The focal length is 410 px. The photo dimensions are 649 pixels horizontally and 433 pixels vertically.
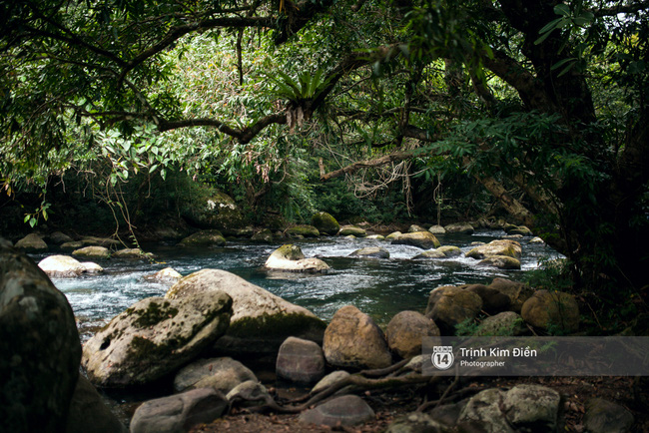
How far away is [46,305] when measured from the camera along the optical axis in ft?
6.76

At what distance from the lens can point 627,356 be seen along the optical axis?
130 inches

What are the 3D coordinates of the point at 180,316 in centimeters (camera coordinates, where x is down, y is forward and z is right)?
(104, 424, -149)

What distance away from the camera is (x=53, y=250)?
12.0 metres

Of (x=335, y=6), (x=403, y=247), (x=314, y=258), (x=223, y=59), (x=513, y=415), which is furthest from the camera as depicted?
(x=403, y=247)

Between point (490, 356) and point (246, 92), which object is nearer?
point (490, 356)

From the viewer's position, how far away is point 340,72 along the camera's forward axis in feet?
12.5

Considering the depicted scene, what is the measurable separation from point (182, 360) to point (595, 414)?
3455 mm

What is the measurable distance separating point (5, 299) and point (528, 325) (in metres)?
4.30

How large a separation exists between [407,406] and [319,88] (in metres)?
2.78

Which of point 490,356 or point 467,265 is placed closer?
point 490,356

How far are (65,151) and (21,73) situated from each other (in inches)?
55.3

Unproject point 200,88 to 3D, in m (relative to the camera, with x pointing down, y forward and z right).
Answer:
(-2.24, 7.17, -2.17)

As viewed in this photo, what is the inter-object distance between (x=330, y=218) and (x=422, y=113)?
13.1 meters

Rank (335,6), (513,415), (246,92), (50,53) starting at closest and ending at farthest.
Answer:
(513,415)
(50,53)
(335,6)
(246,92)

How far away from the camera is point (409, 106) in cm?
576

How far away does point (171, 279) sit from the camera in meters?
8.30

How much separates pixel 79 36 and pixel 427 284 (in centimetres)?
725

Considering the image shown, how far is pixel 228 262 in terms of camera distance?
36.1ft

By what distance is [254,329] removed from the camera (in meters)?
4.68

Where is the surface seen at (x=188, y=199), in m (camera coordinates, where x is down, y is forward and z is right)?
(-0.64, 15.04, -4.99)

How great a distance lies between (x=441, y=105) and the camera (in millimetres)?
6020

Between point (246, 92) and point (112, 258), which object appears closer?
point (246, 92)
